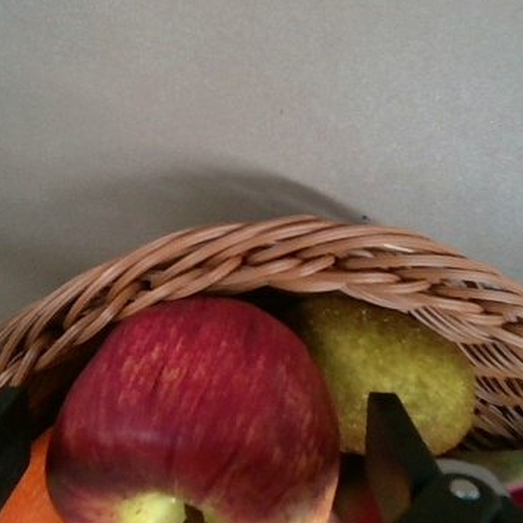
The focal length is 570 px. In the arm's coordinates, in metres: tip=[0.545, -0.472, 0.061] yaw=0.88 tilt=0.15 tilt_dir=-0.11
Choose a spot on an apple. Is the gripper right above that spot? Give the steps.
Apple: pixel (195, 438)
Spot straight below the gripper: (199, 425)
Error right in the picture ≈ -0.001 m
Error up in the picture ≈ 0.021 m, ignoring height (the point only appears below the landing spot because of the viewpoint)
Picture right, in the arm's axes = (cos(yaw), sin(yaw)) = (cos(0.88), sin(0.88)) = (0.637, 0.771)
Picture up, in the arm's axes = (-sin(yaw), cos(yaw)) = (-0.771, 0.637)
Move = error right × picture right + error up × picture up = -0.001 × (0.637, 0.771) + 0.021 × (-0.771, 0.637) = (-0.017, 0.013) m
Target = tip + move = (0.545, -0.472) + (-0.017, 0.013) = (0.528, -0.459) m
Length of the move = √((-0.017)² + 0.013²) = 0.021 m
Lined up (within 0.02 m)? 0.021 ≥ 0.02, so no
